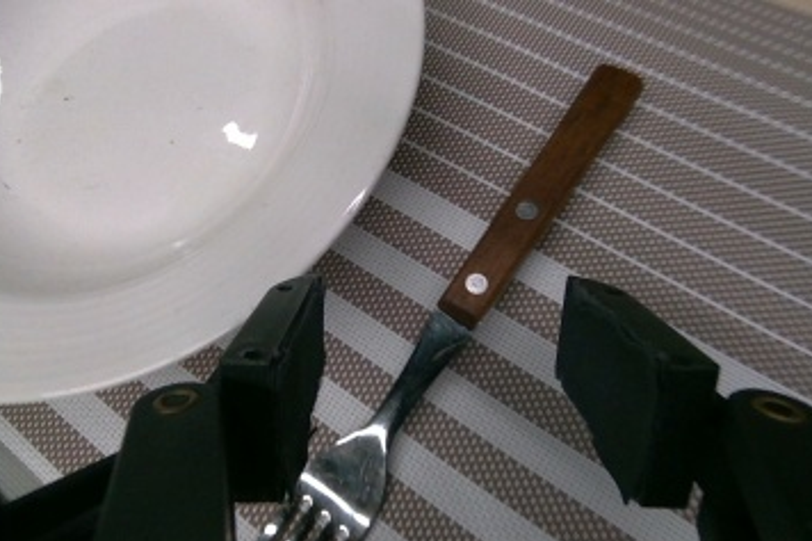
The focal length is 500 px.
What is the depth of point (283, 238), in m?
0.132
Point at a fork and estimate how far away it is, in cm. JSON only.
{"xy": [329, 517], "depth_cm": 14.0}
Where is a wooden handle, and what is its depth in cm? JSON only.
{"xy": [601, 108], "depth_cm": 15.8}
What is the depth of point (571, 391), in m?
0.099
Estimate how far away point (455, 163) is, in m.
0.169
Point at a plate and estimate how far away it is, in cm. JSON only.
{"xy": [153, 138], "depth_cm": 17.7}
